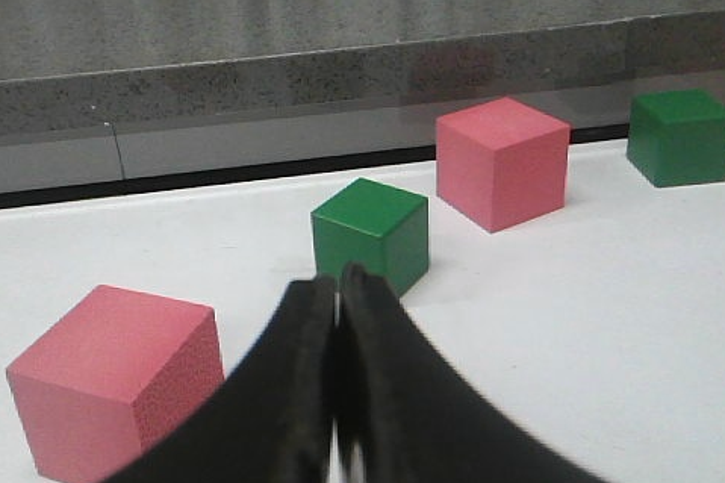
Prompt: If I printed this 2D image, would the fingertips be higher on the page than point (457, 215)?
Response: No.

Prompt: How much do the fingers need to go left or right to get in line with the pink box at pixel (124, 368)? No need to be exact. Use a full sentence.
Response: The TCP must translate sideways to align with the pink box at pixel (124, 368), by 80mm to the left.

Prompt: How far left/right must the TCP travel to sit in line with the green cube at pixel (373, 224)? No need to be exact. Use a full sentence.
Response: Measured left/right from the fingertips, the green cube at pixel (373, 224) sits 24mm to the right.

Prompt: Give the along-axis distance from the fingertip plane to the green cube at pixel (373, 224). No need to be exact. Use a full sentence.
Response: Looking down the gripper's axis, the fingertips are behind the green cube at pixel (373, 224) by 262mm.

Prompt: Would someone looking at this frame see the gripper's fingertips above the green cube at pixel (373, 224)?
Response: No.

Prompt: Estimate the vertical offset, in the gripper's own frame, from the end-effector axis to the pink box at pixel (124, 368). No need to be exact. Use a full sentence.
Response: In gripper coordinates, the vertical correction needed to align with the pink box at pixel (124, 368) is 110mm down.

